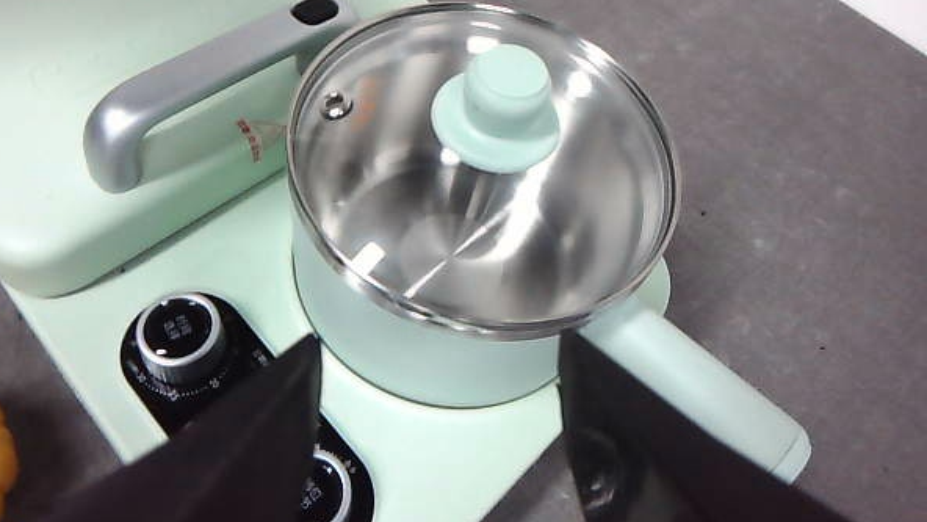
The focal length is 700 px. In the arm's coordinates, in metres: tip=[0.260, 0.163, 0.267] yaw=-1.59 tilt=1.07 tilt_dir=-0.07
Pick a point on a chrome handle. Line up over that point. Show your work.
Chrome handle: at (160, 93)
Spot straight below the gripper: below the image
Gap right in the image ≈ -0.106 m
Gap up in the image ≈ 0.160 m
Image right, in the arm's axes = (cos(yaw), sin(yaw)) = (cos(-1.59), sin(-1.59)) = (-0.019, -1.000)
Image up, in the arm's axes = (-sin(yaw), cos(yaw)) = (1.000, -0.019)
Move = gap right × image right + gap up × image up = -0.106 × (-0.019, -1.000) + 0.160 × (1.000, -0.019) = (0.162, 0.103) m
Goal = tip + move = (0.260, 0.163) + (0.162, 0.103) = (0.422, 0.266) m
Distance to move = √(0.162² + 0.103²) = 0.192 m
Already lined up (within 0.02 m)? 0.192 ≥ 0.02, so no
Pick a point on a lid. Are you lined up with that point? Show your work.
Lid: at (454, 110)
Spot straight below the gripper: below the image
Gap right in the image ≈ 0.013 m
Gap up in the image ≈ 0.129 m
Image right, in the arm's axes = (cos(yaw), sin(yaw)) = (cos(-1.59), sin(-1.59)) = (-0.019, -1.000)
Image up, in the arm's axes = (-sin(yaw), cos(yaw)) = (1.000, -0.019)
Move = gap right × image right + gap up × image up = 0.013 × (-0.019, -1.000) + 0.129 × (1.000, -0.019) = (0.129, -0.015) m
Goal = tip + move = (0.260, 0.163) + (0.129, -0.015) = (0.389, 0.148) m
Distance to move = √(0.129² + (-0.015)²) = 0.130 m
Lined up (within 0.02 m)? 0.130 ≥ 0.02, so no
